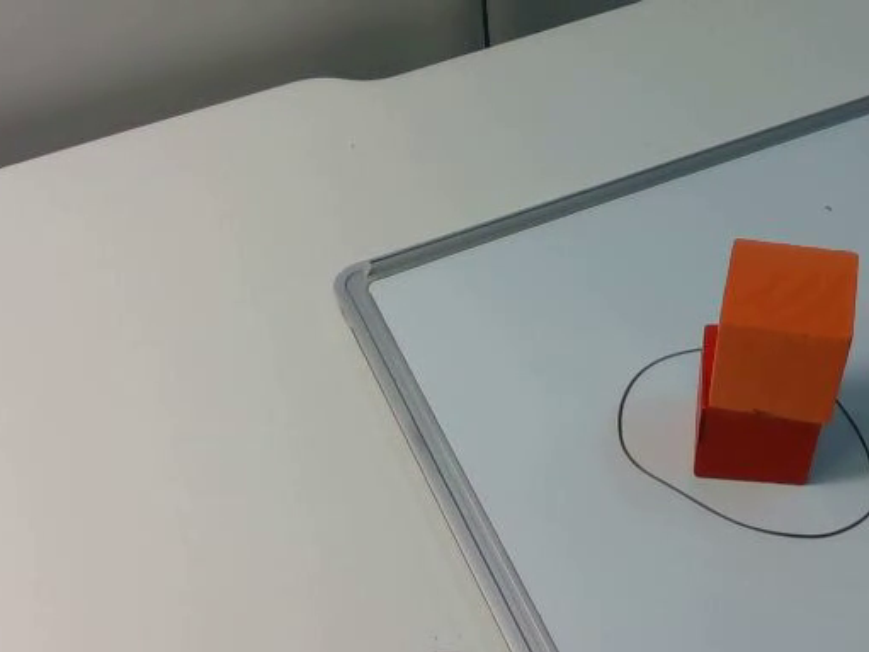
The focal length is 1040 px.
Q1. Someone faces the lens and wants the orange cube at (788,297). Starting from the drawn circle, which way should they reach, their right or left?
a: right b: left
A1. b

Q2. From the camera's view, which side of the orange cube at (788,297) faces away from the drawn circle, left or right, so a sideways reach there won't hit the drawn circle?
a: right b: left
A2. a

